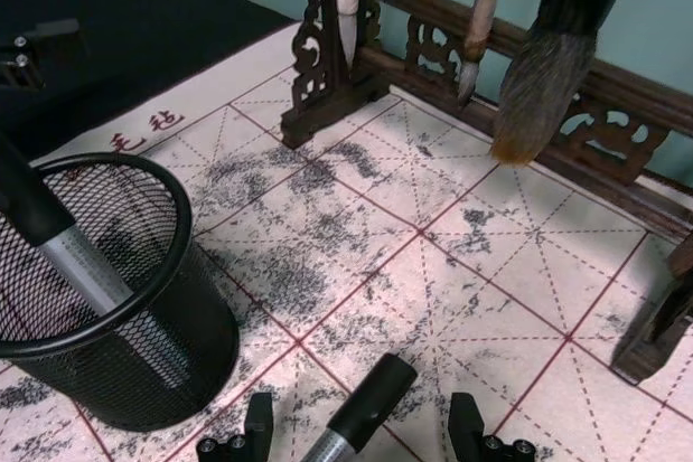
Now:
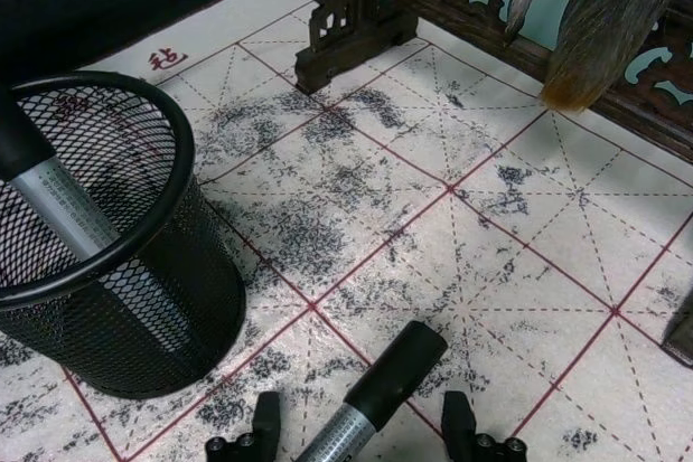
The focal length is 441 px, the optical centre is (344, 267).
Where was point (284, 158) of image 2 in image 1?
[272, 208]
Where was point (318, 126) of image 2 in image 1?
[302, 178]
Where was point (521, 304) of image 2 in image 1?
[484, 334]
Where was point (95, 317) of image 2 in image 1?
[111, 360]
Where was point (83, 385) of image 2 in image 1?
[94, 420]
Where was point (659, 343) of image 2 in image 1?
[608, 365]
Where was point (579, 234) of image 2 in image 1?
[536, 269]
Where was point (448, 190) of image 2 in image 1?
[418, 233]
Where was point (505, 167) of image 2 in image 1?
[470, 210]
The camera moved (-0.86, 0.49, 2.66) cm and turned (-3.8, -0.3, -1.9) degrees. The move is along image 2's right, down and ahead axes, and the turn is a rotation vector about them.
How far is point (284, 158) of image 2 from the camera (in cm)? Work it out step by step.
Match in image 1: (272, 208)
Lens distortion: small
With the camera's turn undone = (272, 208) rotated by (3.8, 0.3, 1.9) degrees = (276, 176)
Disparity in y = 176 - 158 = 18 px
Pixels from centre = 176 - 267 = -91 px
Depth = (focal length * move down - pixels from centre * move ahead) / disparity = (441 * 0.49 - (-91) * 2.66) / 18 = (216.09 - (-242.06)) / 18 = 458.15 / 18 = 25.5 cm
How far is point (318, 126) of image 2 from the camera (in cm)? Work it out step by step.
Match in image 1: (302, 178)
Lens distortion: small
With the camera's turn undone = (302, 178) rotated by (3.8, 0.3, 1.9) degrees = (307, 146)
Disparity in y = 146 - 126 = 20 px
Pixels from centre = 146 - 267 = -121 px
Depth = (focal length * move down - pixels from centre * move ahead) / disparity = (441 * 0.49 - (-121) * 2.66) / 20 = (216.09 - (-321.86)) / 20 = 537.95 / 20 = 26.9 cm
